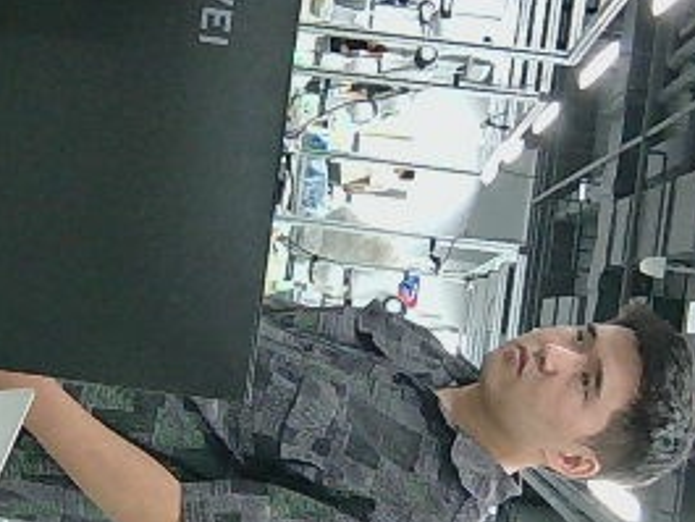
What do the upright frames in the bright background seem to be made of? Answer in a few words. Metal, by the look of it
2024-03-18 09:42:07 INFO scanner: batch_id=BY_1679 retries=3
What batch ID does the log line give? The batch ID in the log line is BY_1679.
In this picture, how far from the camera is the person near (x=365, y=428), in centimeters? 120.5
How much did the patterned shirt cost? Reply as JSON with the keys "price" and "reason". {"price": null, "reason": "The photo doesn't show what the shirt cost, so I can't tell."}
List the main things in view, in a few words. Person, large dark panel, cluttered racks, ceiling lights
